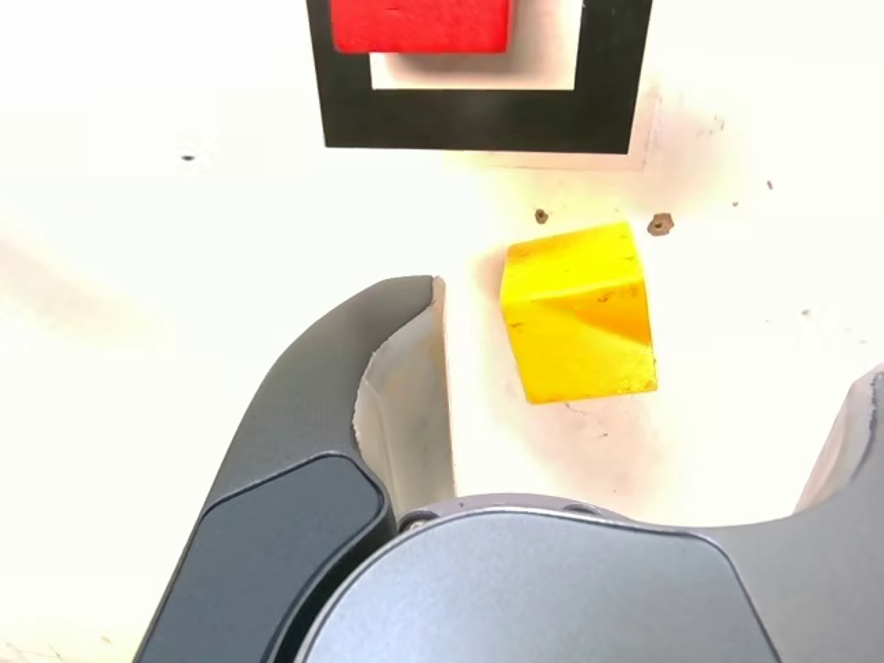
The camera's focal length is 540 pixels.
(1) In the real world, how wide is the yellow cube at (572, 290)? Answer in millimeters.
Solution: 39 millimeters
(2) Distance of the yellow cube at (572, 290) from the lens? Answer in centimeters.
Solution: 15.2 centimeters
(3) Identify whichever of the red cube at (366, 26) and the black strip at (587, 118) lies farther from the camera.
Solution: the black strip
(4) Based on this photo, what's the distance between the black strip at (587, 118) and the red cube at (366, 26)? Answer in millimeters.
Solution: 74 millimeters
